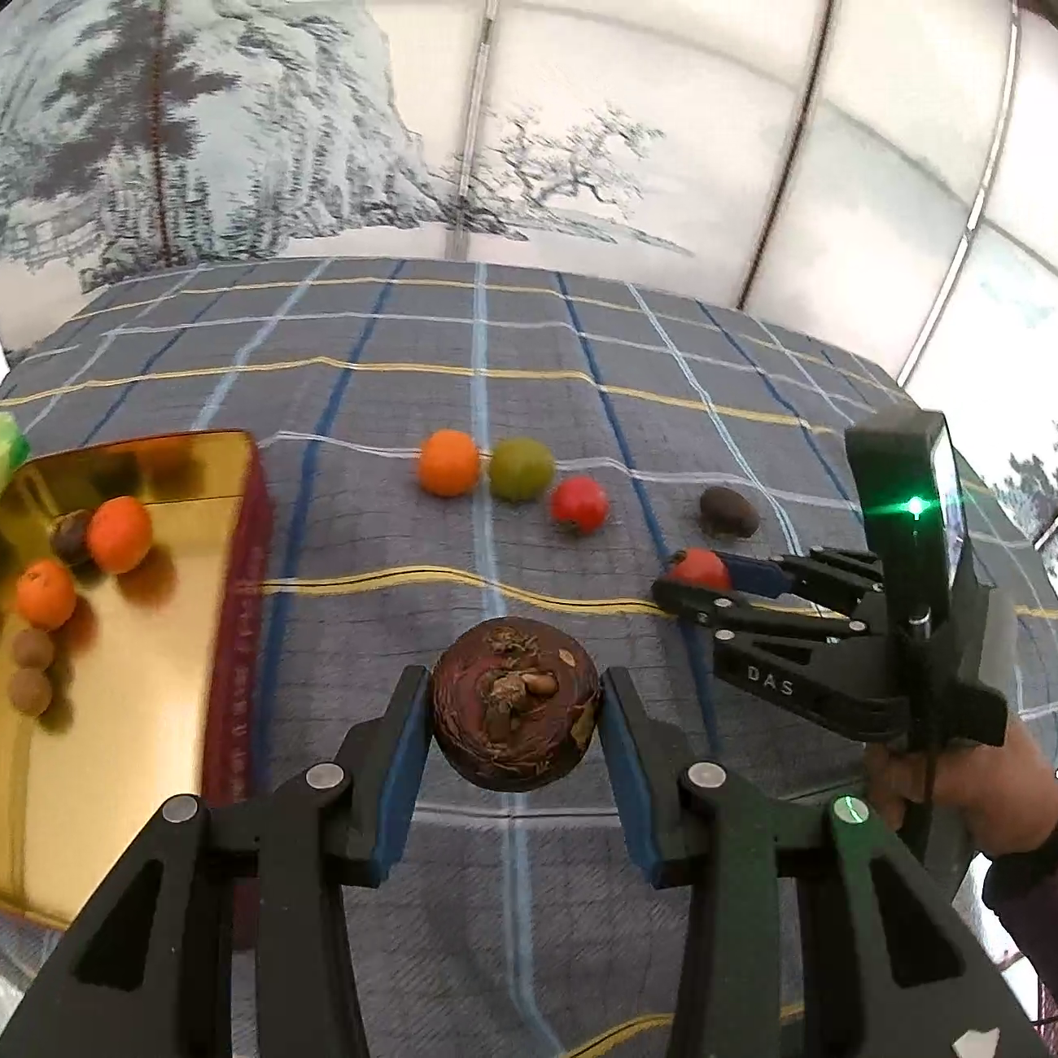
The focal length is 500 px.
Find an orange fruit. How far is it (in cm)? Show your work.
Pixel: (449, 456)
Edge pixels: (448, 430), (448, 496)
Span in the image = 496 - 430 = 66 px
Real span ≈ 3.8 cm
Depth = focal length * real span / span in the image = 500 * 3.8 / 66 = 28.8 cm
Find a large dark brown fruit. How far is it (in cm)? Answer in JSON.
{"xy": [518, 692], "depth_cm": 9.8}
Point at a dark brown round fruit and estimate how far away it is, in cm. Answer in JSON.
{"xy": [725, 512], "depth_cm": 28.0}
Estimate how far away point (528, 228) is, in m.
0.664
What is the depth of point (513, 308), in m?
0.491
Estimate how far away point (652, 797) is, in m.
0.071
